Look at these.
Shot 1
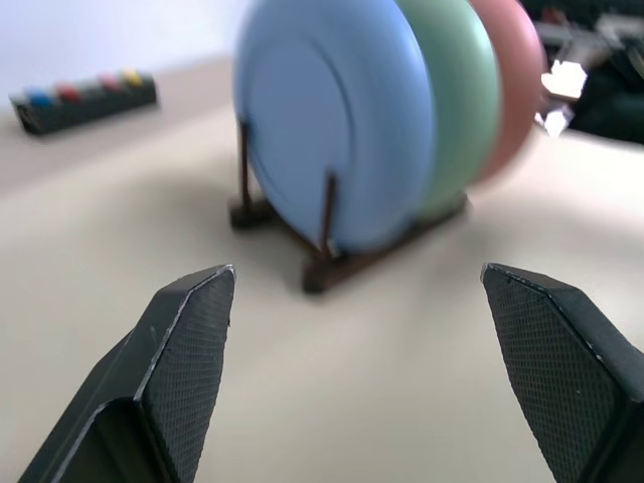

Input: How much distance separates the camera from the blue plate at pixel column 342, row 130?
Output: 238 millimeters
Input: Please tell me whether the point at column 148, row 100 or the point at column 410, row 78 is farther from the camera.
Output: the point at column 148, row 100
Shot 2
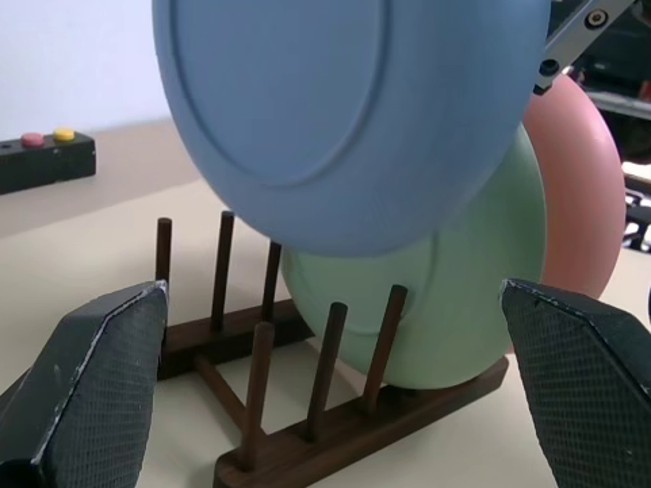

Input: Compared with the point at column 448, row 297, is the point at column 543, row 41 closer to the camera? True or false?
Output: true
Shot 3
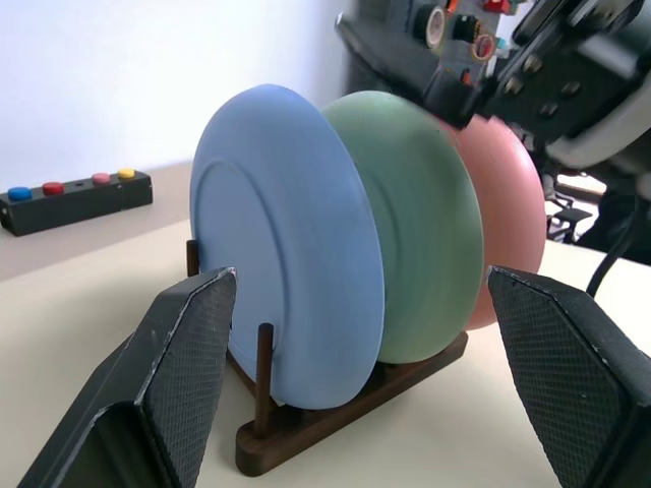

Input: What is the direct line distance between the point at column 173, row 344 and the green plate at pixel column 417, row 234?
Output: 153 millimeters
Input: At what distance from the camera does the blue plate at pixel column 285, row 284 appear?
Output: 189 millimeters
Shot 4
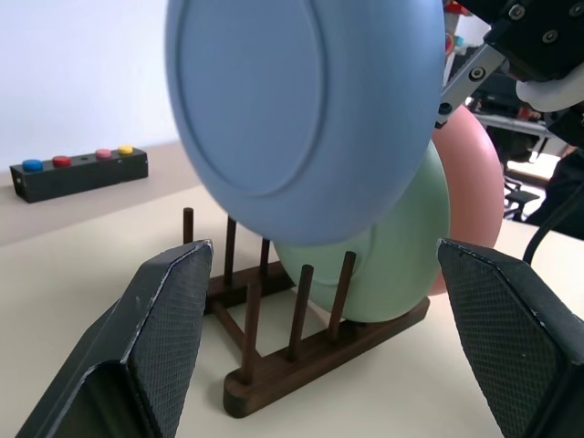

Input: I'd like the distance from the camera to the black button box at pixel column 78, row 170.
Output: 497 millimeters
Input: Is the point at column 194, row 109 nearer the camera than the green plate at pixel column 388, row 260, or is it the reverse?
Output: the point at column 194, row 109
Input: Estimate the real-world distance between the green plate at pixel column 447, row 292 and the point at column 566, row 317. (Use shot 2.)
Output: 184 millimeters
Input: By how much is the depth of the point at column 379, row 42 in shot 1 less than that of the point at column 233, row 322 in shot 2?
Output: 142 millimeters
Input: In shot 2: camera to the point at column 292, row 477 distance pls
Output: 255 millimeters
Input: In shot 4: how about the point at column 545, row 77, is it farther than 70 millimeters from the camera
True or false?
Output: true
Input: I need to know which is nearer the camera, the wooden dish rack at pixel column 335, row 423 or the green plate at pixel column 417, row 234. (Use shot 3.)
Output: the green plate
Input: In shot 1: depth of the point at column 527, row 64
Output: 307 millimeters
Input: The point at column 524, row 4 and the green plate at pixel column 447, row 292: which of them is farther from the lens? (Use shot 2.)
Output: the green plate at pixel column 447, row 292
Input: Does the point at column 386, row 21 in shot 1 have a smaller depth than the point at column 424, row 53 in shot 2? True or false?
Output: false
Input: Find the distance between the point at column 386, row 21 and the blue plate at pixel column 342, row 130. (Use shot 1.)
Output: 61 millimeters
